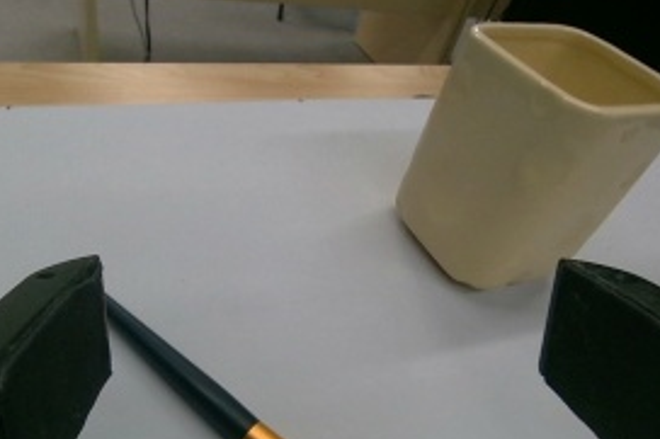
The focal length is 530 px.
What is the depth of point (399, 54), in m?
2.173
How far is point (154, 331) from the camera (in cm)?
23.0
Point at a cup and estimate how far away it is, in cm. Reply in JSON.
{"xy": [556, 117], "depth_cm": 20.9}
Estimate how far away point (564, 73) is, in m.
0.276
